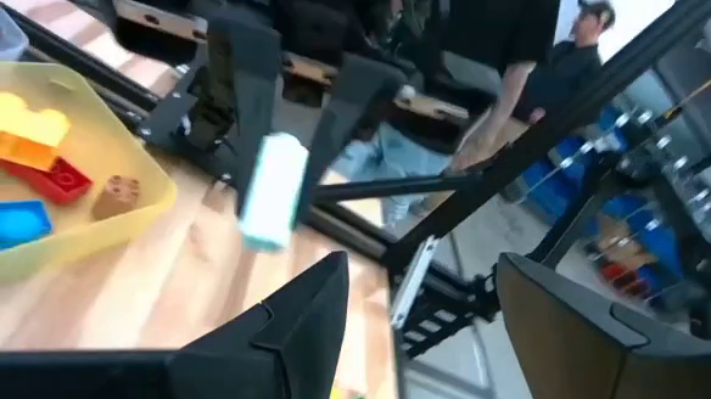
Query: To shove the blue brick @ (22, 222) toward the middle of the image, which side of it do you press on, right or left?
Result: left
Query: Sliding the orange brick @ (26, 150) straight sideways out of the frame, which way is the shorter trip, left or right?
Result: left
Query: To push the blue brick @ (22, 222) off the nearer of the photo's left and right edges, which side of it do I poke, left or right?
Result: right
